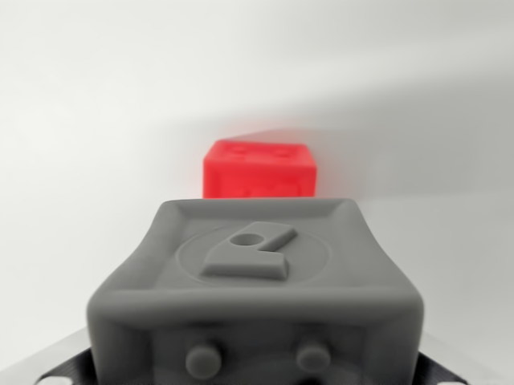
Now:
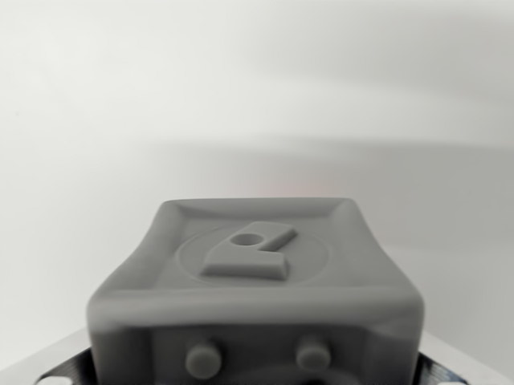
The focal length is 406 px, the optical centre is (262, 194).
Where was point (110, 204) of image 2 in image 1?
[94, 157]
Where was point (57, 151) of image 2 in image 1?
[33, 120]
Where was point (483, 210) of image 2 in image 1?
[449, 53]
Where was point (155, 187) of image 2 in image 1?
[129, 128]
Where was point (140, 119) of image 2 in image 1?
[95, 65]
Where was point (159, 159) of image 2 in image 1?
[123, 99]
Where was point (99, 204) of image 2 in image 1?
[85, 160]
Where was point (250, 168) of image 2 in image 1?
[209, 81]
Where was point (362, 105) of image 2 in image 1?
out of view
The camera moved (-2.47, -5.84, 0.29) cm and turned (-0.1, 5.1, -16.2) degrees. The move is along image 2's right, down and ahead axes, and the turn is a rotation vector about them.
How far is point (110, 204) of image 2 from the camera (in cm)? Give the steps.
Same point in image 1: (94, 157)
Lens distortion: small
With the camera's turn undone = (94, 157) rotated by (0.1, -5.1, 16.2) degrees = (69, 102)
Shift in y = 102 - 204 = -102 px
Pixels from centre = 102 - 194 = -92 px
Depth = (focal length * move down - pixels from centre * move ahead) / shift = (406 * (-5.84) - (-92) * 0.29) / (-102) = (-2371.04 - (-26.68)) / (-102) = -2344.36 / (-102) = 23.0 cm
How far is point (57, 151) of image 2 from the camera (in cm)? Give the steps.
Same point in image 1: (33, 120)
Lens distortion: small
With the camera's turn undone = (33, 120) rotated by (0.1, -5.1, 16.2) degrees = (15, 46)
Shift in y = 46 - 151 = -105 px
Pixels from centre = 46 - 194 = -148 px
Depth = (focal length * move down - pixels from centre * move ahead) / shift = (406 * (-5.84) - (-148) * 0.29) / (-105) = (-2371.04 - (-42.92)) / (-105) = -2328.12 / (-105) = 22.2 cm
